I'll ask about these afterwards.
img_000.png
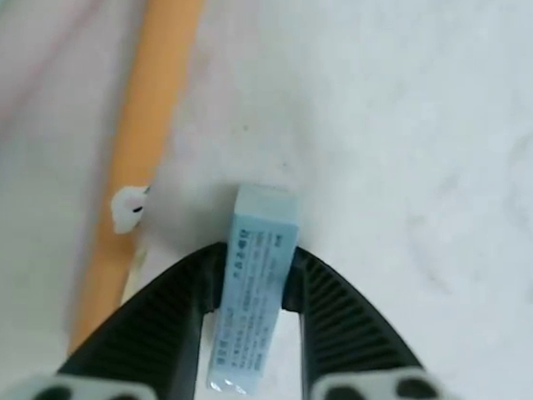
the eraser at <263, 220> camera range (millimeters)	116
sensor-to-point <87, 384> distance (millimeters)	77
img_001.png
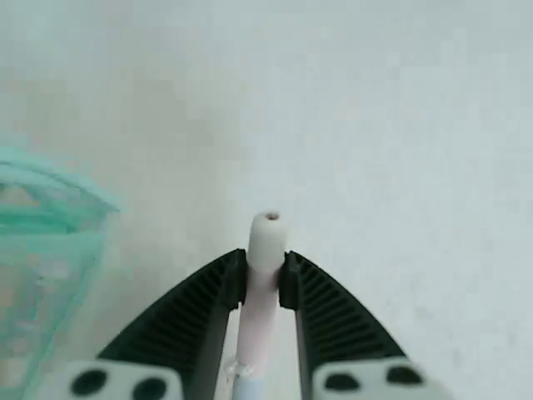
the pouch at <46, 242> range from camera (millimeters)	211
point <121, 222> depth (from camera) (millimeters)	213
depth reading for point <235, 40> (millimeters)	203
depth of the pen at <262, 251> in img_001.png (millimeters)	129
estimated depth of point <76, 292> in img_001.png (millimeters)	216
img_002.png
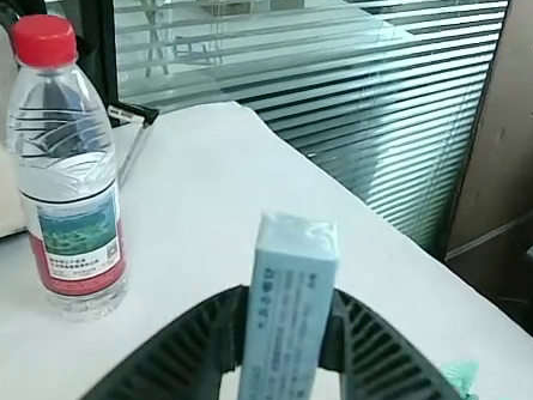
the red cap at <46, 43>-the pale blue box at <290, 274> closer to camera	pale blue box
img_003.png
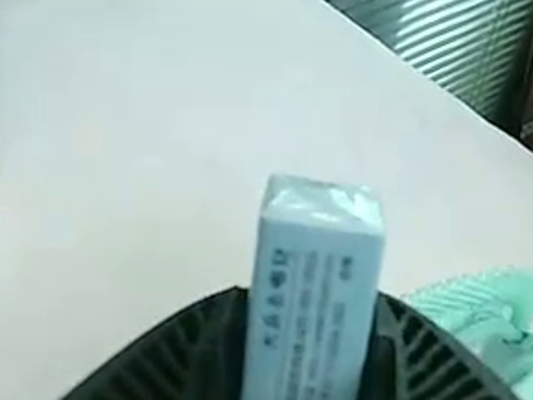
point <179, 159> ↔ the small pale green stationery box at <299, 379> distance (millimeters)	334
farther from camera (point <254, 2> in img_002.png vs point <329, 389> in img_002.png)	point <254, 2> in img_002.png
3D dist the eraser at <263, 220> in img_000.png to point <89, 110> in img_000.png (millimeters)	60
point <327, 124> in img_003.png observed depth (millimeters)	485
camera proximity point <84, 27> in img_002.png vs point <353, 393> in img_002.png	point <353, 393> in img_002.png
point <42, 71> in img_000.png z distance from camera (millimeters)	119
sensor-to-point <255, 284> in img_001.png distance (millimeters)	134
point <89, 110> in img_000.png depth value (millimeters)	125
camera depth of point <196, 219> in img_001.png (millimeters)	212
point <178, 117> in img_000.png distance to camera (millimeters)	127
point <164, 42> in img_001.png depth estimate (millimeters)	204
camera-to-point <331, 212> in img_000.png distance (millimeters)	139
